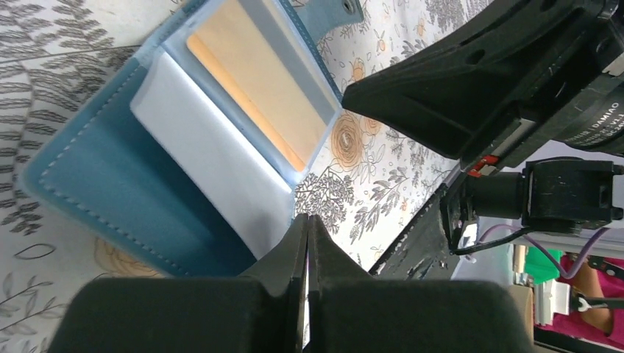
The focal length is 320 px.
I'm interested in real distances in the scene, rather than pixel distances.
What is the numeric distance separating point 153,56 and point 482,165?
0.17m

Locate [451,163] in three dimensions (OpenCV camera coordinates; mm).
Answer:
(178, -21, 406)

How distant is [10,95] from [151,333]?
0.359 ft

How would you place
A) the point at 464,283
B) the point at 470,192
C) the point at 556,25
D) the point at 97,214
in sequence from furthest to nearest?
the point at 470,192 > the point at 556,25 > the point at 97,214 > the point at 464,283

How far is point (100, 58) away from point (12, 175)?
0.05 meters

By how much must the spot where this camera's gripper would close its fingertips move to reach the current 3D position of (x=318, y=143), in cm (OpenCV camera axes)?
(0.5, -4.0, 3.7)

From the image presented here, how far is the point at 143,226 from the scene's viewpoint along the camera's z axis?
108 millimetres

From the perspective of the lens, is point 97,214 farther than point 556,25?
No

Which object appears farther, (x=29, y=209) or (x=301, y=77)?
(x=301, y=77)

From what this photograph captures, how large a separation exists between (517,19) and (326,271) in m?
0.14

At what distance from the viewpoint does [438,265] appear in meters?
0.37

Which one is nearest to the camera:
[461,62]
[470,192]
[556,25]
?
[556,25]

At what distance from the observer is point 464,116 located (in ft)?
0.58

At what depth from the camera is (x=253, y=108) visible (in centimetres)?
14.9

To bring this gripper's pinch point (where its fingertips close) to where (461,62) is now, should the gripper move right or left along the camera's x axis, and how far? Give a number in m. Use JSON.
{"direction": "right", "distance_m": 0.075}

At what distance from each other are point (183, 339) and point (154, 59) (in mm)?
111

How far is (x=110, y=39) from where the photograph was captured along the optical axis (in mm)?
115

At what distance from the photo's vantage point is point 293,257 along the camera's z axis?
3.59 inches

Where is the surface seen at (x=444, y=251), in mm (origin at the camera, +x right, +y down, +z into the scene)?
(156, 86, 378)

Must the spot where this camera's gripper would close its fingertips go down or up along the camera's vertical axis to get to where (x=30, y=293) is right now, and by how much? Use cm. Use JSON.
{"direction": "down", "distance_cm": 1.8}

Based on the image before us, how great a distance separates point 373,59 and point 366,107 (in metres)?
0.08

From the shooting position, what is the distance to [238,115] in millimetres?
143

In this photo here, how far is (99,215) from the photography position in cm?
9.8

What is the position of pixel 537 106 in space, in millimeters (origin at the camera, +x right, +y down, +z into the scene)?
(109, -36, 153)

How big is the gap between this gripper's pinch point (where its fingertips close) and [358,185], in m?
0.10

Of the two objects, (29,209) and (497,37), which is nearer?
(29,209)

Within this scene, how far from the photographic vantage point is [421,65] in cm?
17.3
